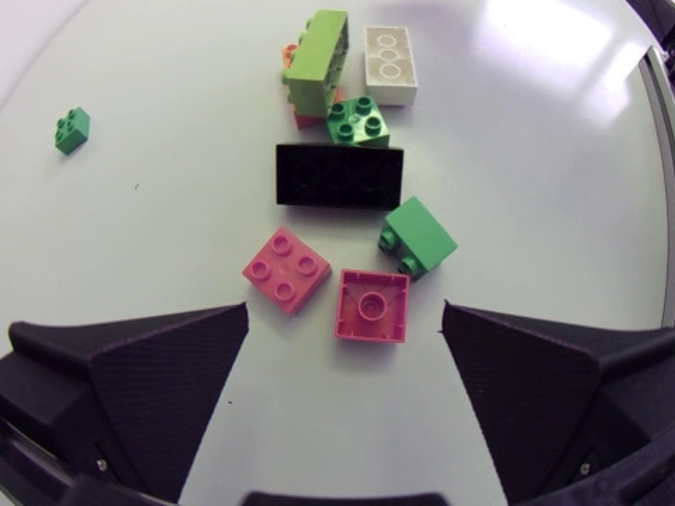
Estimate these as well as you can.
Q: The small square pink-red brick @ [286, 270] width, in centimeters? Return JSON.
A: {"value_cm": 3.4}
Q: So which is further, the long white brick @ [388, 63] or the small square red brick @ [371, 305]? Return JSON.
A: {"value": "long white brick"}
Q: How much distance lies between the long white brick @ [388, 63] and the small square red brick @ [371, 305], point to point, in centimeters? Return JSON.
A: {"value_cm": 14.8}
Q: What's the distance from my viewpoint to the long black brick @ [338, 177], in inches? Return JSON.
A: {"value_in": 6.2}
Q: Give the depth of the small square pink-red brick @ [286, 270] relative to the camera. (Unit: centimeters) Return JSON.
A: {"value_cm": 15.0}
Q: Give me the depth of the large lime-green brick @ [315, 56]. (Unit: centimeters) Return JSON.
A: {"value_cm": 14.6}
